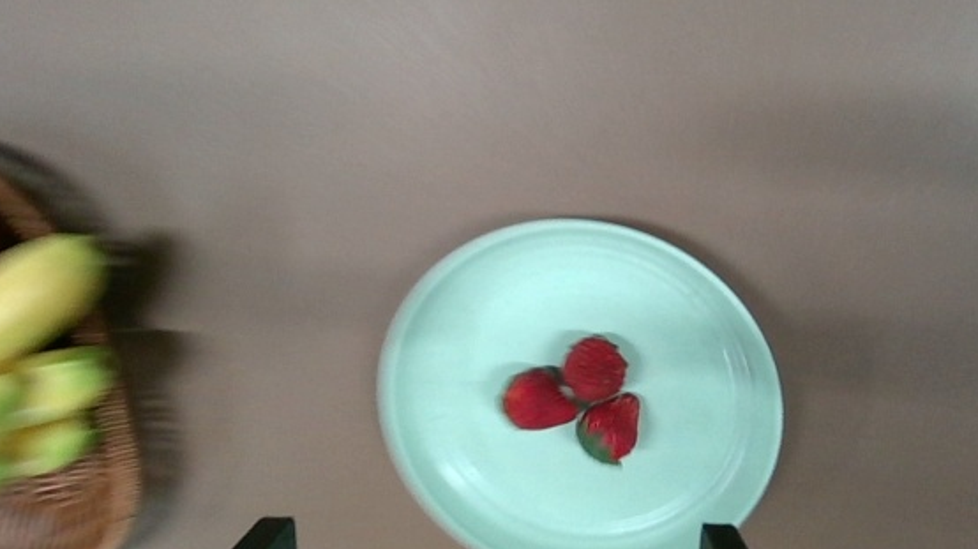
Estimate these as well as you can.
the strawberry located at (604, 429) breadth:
2.9 centimetres
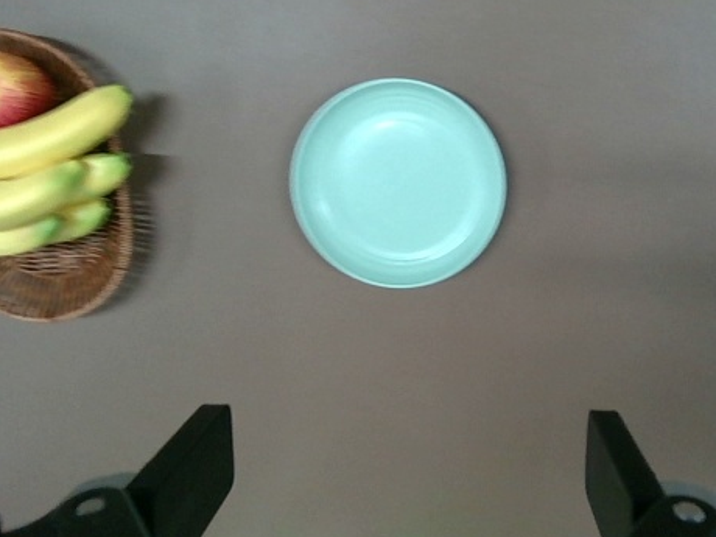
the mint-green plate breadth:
20.2 centimetres
